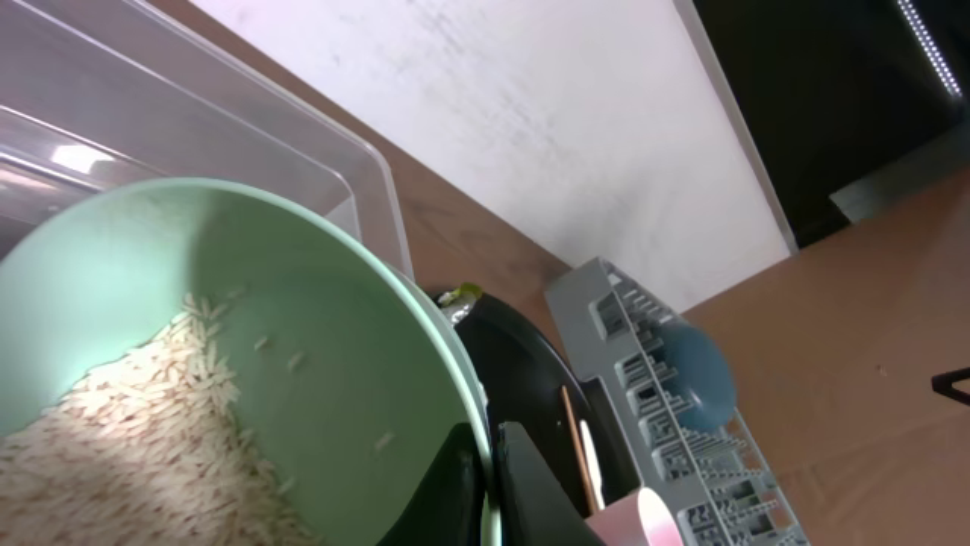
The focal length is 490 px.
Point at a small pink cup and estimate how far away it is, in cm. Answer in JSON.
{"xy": [634, 522], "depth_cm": 41.4}
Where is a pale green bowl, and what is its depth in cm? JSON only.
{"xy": [159, 240], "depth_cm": 11.4}
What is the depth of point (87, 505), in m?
0.109
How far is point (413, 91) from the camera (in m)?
0.573
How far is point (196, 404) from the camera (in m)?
0.126
